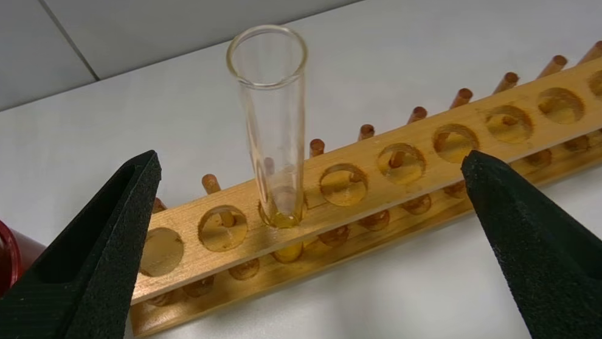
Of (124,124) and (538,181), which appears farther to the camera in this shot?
(124,124)

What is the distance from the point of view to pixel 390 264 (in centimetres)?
25.2

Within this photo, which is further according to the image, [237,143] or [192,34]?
[192,34]

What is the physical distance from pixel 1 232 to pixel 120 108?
16.4 cm

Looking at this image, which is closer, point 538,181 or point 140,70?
point 538,181

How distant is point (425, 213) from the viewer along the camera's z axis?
253mm

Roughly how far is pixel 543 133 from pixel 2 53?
0.357 metres

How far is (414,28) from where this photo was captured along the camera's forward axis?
34.7 centimetres

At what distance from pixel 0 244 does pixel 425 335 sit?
0.760 ft

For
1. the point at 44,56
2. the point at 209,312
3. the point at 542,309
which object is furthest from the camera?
the point at 44,56

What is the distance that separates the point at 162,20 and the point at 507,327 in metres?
0.323

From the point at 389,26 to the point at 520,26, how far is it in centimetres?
11.0

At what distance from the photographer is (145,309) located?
22.6 centimetres

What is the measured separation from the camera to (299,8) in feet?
1.142

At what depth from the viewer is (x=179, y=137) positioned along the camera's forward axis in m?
0.300

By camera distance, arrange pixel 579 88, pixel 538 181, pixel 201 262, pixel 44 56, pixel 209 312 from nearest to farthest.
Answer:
pixel 201 262
pixel 579 88
pixel 209 312
pixel 538 181
pixel 44 56

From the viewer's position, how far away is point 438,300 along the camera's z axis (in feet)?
0.795

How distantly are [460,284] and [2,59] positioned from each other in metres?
0.361

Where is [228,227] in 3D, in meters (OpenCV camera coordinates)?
(-0.033, 0.027, 0.180)

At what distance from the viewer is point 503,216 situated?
101 mm

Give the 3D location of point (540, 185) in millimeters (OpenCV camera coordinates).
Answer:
(161, 11, 272)

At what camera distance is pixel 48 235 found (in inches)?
10.44

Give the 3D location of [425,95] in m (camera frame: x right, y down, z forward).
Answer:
(0.097, -0.058, 0.313)
